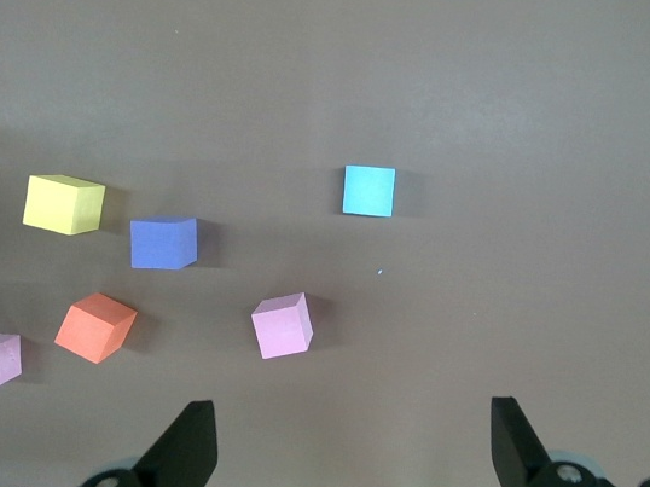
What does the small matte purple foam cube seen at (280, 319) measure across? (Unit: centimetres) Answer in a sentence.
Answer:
The small matte purple foam cube seen at (280, 319) is approximately 7 cm in width.
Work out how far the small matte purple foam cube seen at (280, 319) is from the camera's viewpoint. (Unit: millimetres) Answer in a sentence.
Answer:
The distance between the lens and the small matte purple foam cube seen at (280, 319) is 589 mm.
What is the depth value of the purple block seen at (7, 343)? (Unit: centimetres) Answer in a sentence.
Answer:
The depth of the purple block seen at (7, 343) is 64 cm.
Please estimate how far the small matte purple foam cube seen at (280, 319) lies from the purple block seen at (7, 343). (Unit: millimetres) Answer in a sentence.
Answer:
Between the small matte purple foam cube seen at (280, 319) and the purple block seen at (7, 343), the distance is 398 mm.
